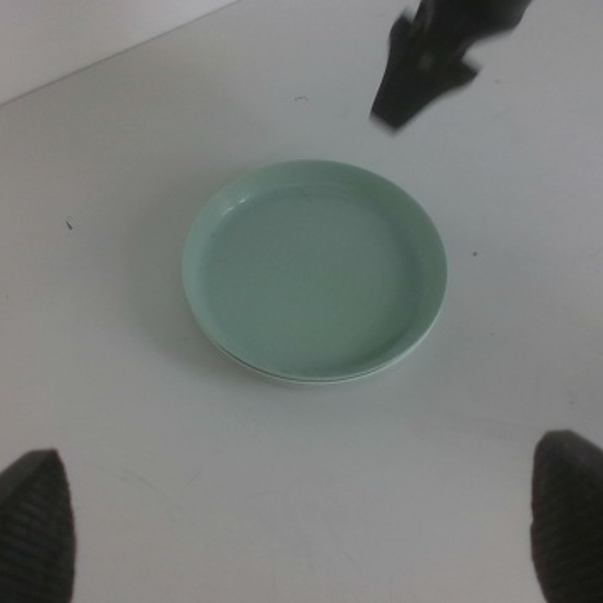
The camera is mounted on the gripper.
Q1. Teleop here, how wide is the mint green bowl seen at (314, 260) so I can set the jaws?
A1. 18.6 cm.

